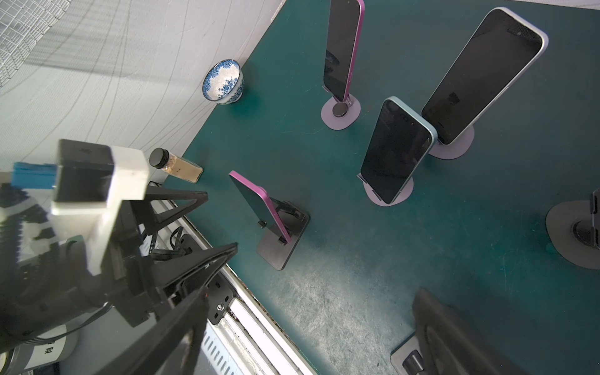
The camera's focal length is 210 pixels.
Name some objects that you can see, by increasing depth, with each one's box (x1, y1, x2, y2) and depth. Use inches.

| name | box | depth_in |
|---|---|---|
| white smartphone | [422, 7, 548, 145] | 8.9 |
| light blue smartphone | [361, 96, 438, 204] | 9.7 |
| pink smartphone | [323, 0, 365, 102] | 11.8 |
| phone stand | [429, 126, 474, 160] | 14.3 |
| phone stand | [358, 174, 414, 207] | 14.6 |
| phone stand | [257, 198, 310, 271] | 16.6 |
| phone stand | [321, 94, 361, 130] | 18.2 |
| blue and white bowl | [202, 59, 244, 104] | 23.6 |

